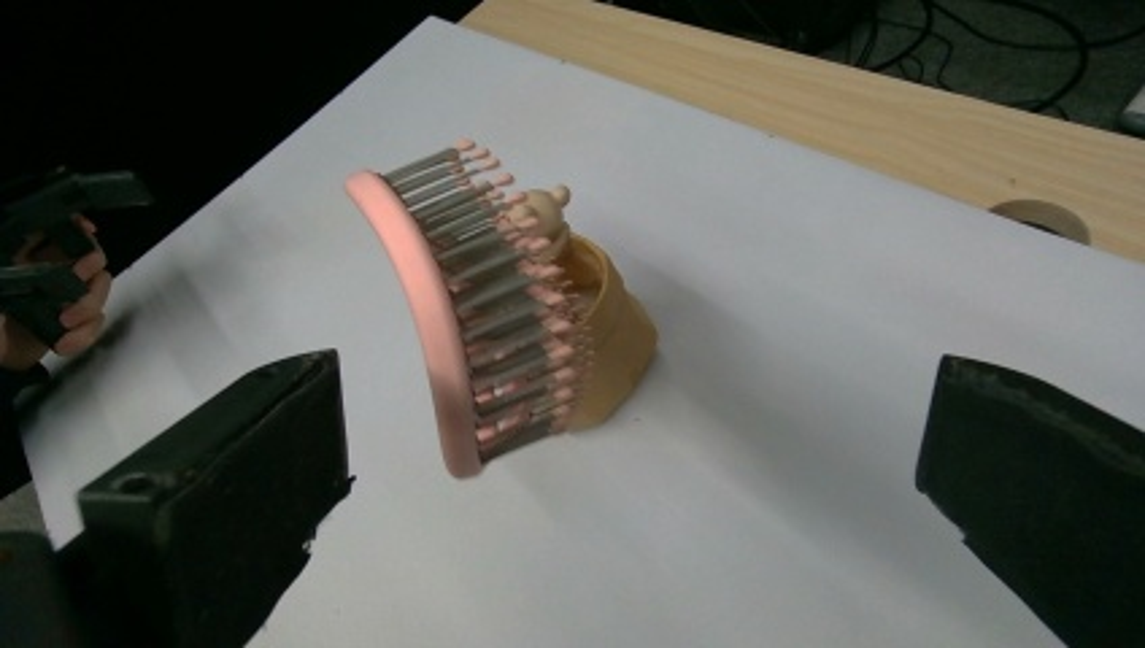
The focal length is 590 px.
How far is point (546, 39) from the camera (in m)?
0.543
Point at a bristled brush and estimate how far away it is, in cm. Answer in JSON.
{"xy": [495, 309], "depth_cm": 12.2}
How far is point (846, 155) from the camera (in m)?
0.372
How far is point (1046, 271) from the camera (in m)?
0.274
